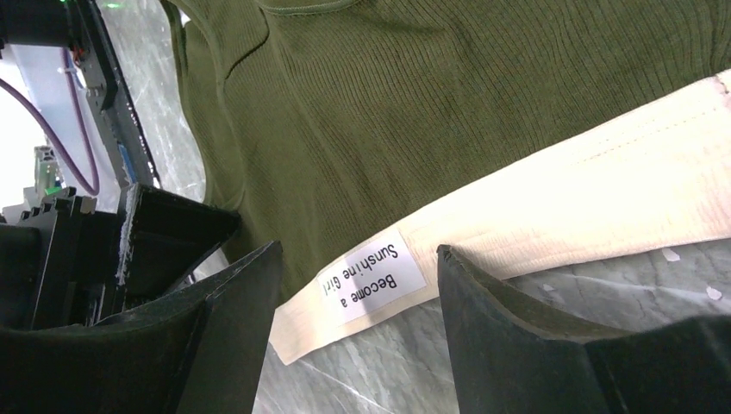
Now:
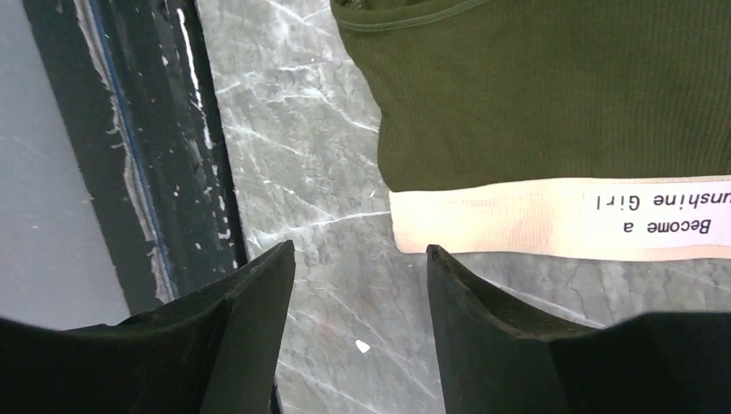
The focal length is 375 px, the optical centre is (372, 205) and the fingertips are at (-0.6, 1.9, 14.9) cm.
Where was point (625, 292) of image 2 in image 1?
[366, 369]
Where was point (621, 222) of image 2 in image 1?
[339, 301]
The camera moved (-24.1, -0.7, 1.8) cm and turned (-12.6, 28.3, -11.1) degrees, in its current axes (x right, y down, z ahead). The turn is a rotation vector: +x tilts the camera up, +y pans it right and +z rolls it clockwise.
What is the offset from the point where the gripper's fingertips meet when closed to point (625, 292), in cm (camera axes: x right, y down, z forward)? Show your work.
In image 1: (366, 369)
Lens distortion: small
With the camera's turn undone = (366, 369) rotated by (12.6, -28.3, 11.1) degrees = (142, 271)
Shift in x = 142 - 625 = -483 px
Pixels from centre = 142 - 372 = -230 px
Depth = (focal length * move right - pixels from centre * move ahead) / shift = (375 * (-24.1) - (-230) * 1.8) / (-483) = (-9037.5 - (-414)) / (-483) = -8623.5 / (-483) = 17.9 cm
Right of the camera = (x - centre x) * depth / focal length = (625 - 372) * 17.9 / 375 = 12.1 cm
Down from the camera = (y - centre y) * depth / focal length = (292 - 205) * 17.9 / 375 = 4.2 cm
Offset = (right, down, depth) - fingertips = (12.1, 4.2, 17.9) - (-0.6, 1.9, 14.9) = (12.7, 2.3, 3.0) cm
Between the fingers? no
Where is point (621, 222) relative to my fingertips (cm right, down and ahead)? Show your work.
In image 1: (339, 301)
Lens distortion: small
With the camera's turn undone = (339, 301) rotated by (12.6, -28.3, 11.1) degrees = (117, 196)
Shift in x = 117 - 621 = -504 px
Pixels from centre = 117 - 372 = -255 px
Depth = (focal length * move right - pixels from centre * move ahead) / shift = (375 * (-24.1) - (-255) * 1.8) / (-504) = (-9037.5 - (-459)) / (-504) = -8578.5 / (-504) = 17.0 cm
Right of the camera = (x - centre x) * depth / focal length = (621 - 372) * 17.0 / 375 = 11.3 cm
Down from the camera = (y - centre y) * depth / focal length = (222 - 205) * 17.0 / 375 = 0.8 cm
Offset = (right, down, depth) - fingertips = (11.3, 0.8, 17.0) - (-0.6, 1.9, 14.9) = (11.9, -1.1, 2.1) cm
Between the fingers? no
